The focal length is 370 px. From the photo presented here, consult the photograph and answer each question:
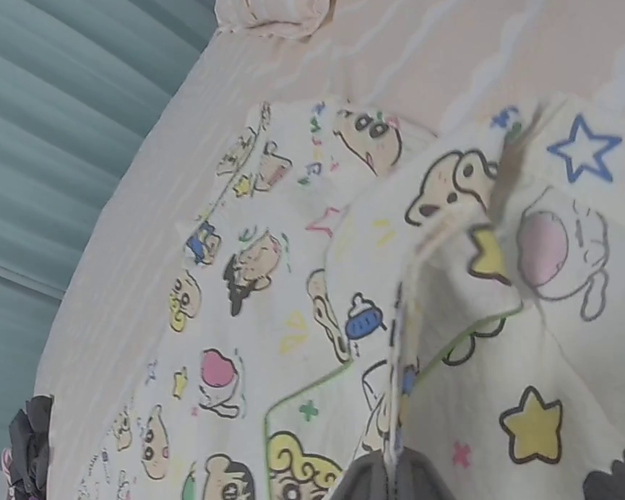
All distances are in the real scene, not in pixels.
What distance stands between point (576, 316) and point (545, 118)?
7.7 cm

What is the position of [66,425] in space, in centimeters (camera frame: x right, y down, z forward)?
(-46.4, 31.2, 59.7)

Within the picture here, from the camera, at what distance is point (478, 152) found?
4.93 inches

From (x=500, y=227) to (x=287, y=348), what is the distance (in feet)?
0.388

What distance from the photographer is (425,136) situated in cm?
17.4

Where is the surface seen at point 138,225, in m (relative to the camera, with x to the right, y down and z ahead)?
(-0.305, -0.044, 0.638)

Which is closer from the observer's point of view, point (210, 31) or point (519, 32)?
point (519, 32)

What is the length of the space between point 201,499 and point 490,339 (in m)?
0.180

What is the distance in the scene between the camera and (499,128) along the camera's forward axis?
0.120 meters

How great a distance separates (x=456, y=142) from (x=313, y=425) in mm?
127

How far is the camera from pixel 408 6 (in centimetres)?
25.9

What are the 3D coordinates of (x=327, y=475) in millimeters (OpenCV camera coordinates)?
(3, 88, 133)

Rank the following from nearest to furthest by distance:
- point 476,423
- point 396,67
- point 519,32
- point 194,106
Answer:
point 476,423 → point 519,32 → point 396,67 → point 194,106

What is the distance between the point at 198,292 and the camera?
277mm

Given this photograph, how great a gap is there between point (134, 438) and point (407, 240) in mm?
307

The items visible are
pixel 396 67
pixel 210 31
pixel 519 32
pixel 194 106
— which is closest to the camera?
pixel 519 32

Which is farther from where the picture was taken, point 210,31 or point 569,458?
point 210,31

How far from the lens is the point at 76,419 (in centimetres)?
54.3

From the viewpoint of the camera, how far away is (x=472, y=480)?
93 millimetres

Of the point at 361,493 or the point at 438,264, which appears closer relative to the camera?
the point at 361,493

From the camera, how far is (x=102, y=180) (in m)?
1.475

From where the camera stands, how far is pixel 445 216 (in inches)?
5.10

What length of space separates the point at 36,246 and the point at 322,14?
1.659 meters
